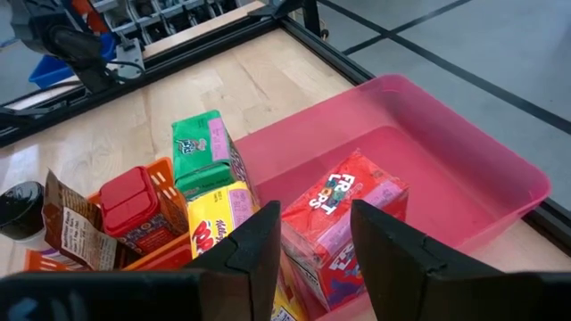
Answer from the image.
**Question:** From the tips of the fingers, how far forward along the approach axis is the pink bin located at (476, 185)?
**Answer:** Around 5.8 in to go.

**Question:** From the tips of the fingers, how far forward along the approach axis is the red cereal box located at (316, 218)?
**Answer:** Around 1.5 in to go.

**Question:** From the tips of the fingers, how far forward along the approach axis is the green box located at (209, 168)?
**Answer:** Around 3.5 in to go.

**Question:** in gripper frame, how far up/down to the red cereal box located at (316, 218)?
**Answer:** Move 1.0 in down.

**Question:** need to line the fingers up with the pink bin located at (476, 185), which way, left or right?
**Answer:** Going by the photo, right.

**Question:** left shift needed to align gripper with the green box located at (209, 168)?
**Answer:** yes

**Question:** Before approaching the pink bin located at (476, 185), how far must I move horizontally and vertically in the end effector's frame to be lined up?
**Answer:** Move 6.5 in right and 2.3 in down.

